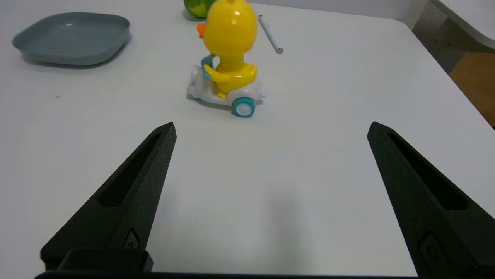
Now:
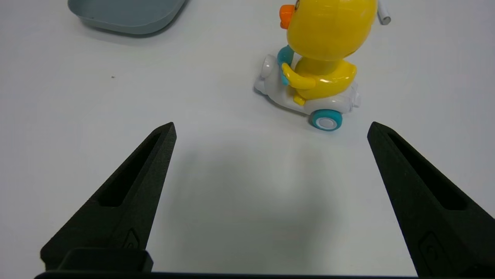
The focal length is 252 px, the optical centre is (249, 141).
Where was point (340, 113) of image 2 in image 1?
[252, 99]
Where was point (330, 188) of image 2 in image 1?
[253, 153]
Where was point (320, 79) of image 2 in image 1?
[234, 75]
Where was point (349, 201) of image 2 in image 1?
[268, 159]
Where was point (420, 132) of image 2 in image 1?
[312, 113]
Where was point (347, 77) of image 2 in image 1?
[252, 72]
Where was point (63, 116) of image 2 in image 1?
[5, 129]
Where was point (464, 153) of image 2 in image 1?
[342, 121]
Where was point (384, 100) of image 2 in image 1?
[286, 96]
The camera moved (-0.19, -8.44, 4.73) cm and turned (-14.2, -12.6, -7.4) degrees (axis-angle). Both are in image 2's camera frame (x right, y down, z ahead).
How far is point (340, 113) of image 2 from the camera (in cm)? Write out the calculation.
Match in image 1: (252, 99)
Lens distortion: small
Without the rotation = (252, 99) rotated by (14.2, 12.6, 7.4) degrees = (322, 33)
Shift in y = 33 − 113 = -80 px
Pixels from centre = 33 − 141 = -108 px
Depth = (focal length × move down − pixels from centre × move ahead) / shift = (252 × (-8.44) − (-108) × 4.73) / (-80) = (-2126.88 − (-510.84)) / (-80) = -1616.04 / (-80) = 20.2 cm
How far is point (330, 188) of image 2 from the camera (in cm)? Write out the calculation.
Match in image 1: (253, 153)
Lens distortion: small
Without the rotation = (253, 153) rotated by (14.2, 12.6, 7.4) degrees = (313, 93)
Shift in y = 93 − 188 = -95 px
Pixels from centre = 93 − 141 = -48 px
Depth = (focal length × move down − pixels from centre × move ahead) / shift = (252 × (-8.44) − (-48) × 4.73) / (-95) = (-2126.88 − (-227.04)) / (-95) = -1899.84 / (-95) = 20.0 cm
